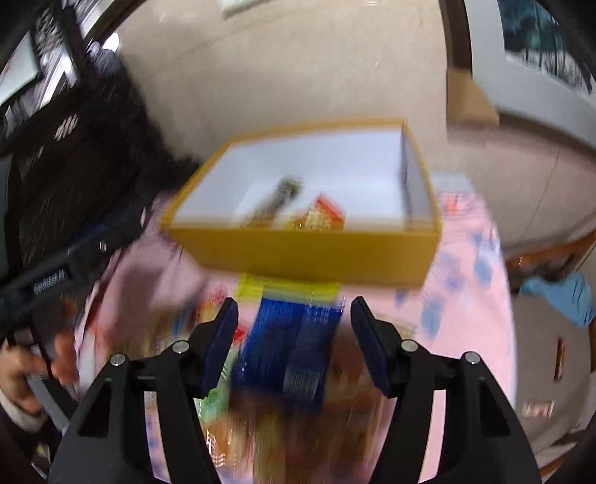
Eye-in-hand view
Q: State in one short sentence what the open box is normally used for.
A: It is used for holding or storing things.
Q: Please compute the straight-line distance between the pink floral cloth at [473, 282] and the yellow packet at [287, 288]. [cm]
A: 24.5 centimetres
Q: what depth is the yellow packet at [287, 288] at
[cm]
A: 27.6 centimetres
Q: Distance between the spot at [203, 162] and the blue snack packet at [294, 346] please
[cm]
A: 48.2 centimetres
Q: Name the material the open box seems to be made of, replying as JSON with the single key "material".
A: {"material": "cardboard"}
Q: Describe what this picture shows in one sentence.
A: A black two-fingered gripper is over packaged items on a pink patterned cloth, in front of an open yellow-edged box with a white interior that holds a couple of small items.
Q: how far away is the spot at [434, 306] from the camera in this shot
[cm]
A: 22.8 centimetres
